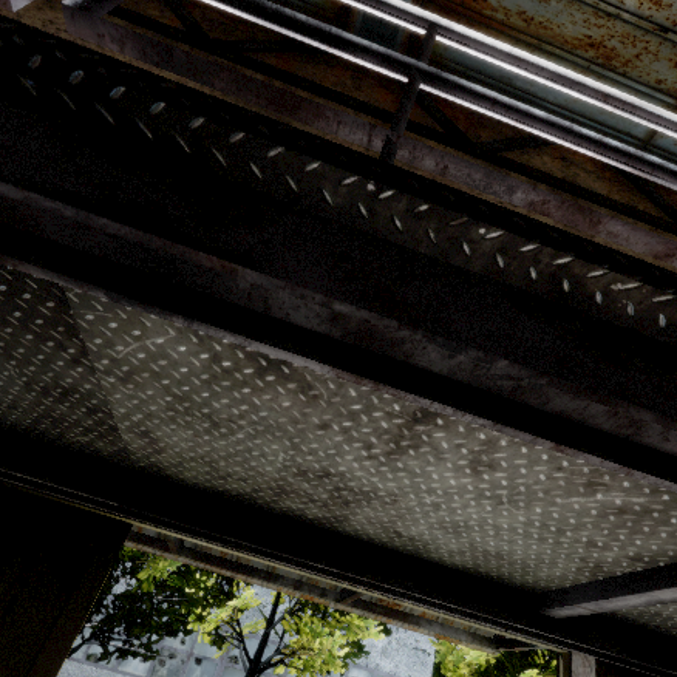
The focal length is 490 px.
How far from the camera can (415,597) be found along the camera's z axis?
2.66 metres

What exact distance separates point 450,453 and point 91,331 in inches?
44.4

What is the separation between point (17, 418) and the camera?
234 centimetres

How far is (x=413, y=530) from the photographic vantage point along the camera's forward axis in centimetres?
224

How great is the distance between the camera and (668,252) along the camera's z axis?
955 mm

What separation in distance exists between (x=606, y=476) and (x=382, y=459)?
2.29ft

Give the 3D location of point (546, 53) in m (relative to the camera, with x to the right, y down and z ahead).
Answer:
(2.42, -3.30, 5.53)

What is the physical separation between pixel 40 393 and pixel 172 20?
5015 millimetres

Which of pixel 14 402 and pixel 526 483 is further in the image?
pixel 14 402

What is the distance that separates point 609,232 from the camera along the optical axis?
3.14ft

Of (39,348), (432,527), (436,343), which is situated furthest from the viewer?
(432,527)

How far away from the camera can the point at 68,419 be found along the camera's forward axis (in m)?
2.18

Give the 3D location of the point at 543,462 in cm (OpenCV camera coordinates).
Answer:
(61, 37, 142)

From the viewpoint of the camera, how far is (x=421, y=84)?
1110 millimetres

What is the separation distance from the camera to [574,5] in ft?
16.7

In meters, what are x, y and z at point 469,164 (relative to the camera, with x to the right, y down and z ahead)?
(0.25, -0.33, 0.93)

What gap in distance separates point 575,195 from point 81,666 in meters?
24.6

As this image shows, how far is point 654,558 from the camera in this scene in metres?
1.79

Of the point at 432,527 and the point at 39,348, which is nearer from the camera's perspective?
the point at 39,348

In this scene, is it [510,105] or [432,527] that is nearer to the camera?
[510,105]

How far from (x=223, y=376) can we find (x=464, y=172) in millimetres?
918

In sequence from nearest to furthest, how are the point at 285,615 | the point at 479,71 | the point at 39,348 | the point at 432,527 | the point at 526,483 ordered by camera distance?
the point at 526,483
the point at 39,348
the point at 432,527
the point at 479,71
the point at 285,615

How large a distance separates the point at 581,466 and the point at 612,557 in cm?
81
